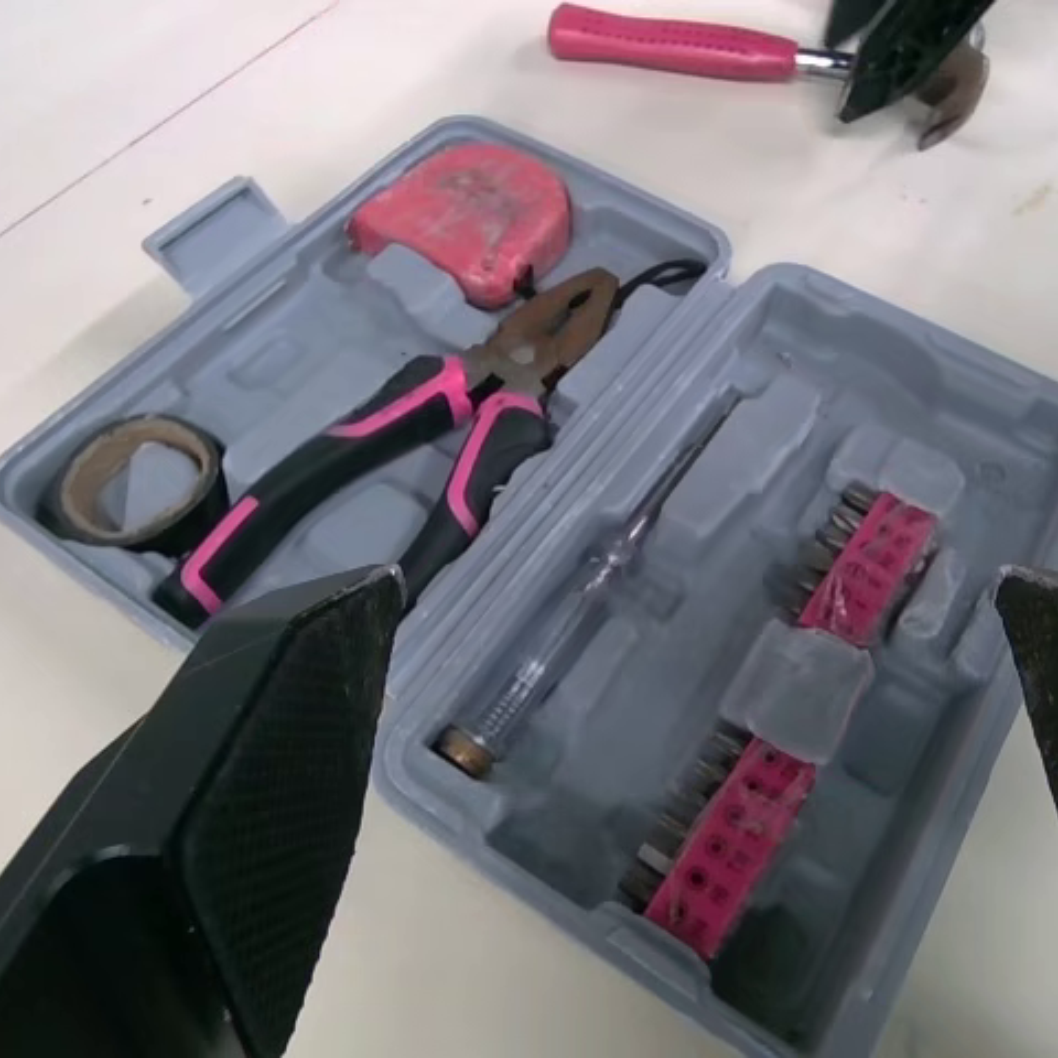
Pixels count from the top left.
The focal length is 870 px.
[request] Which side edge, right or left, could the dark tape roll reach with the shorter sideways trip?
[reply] left
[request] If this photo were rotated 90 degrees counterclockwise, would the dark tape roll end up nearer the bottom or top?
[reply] bottom
